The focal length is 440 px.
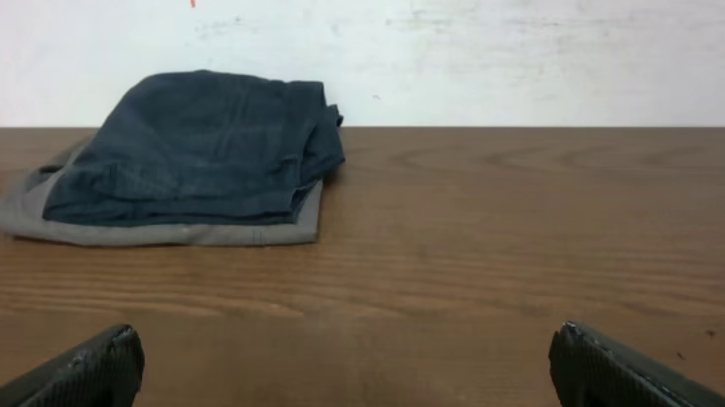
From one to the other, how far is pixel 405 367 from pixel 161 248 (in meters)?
0.238

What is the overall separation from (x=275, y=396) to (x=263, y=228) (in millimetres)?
153

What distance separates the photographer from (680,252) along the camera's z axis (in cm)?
39.0

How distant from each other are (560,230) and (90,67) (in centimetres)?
59.9

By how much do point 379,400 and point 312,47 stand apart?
433 mm

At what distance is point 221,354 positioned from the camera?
29.2cm

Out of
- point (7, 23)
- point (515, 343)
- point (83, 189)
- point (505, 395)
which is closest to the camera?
point (505, 395)

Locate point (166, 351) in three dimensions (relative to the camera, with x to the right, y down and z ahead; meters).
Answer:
(-0.133, 0.100, 0.292)

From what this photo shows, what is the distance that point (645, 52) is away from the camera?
0.567 metres

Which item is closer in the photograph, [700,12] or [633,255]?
[633,255]

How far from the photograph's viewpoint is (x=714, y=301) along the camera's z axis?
1.118 ft

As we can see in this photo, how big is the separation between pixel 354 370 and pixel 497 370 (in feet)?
0.304

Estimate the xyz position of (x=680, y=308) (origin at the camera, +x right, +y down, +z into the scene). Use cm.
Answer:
(23.9, 7.9, 33.5)

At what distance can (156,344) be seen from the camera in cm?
29.7

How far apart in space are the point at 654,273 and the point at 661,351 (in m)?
0.086

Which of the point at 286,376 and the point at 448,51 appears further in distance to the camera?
the point at 448,51

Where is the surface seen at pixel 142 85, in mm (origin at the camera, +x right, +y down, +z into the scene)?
(-260, -140, 501)

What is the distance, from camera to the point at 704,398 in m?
0.063

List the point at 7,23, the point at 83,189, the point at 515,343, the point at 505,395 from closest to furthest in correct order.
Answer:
the point at 505,395
the point at 515,343
the point at 83,189
the point at 7,23

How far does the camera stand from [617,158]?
541 mm

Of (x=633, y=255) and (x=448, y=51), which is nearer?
(x=633, y=255)

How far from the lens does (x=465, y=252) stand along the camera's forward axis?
1.266ft

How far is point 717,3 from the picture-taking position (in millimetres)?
536
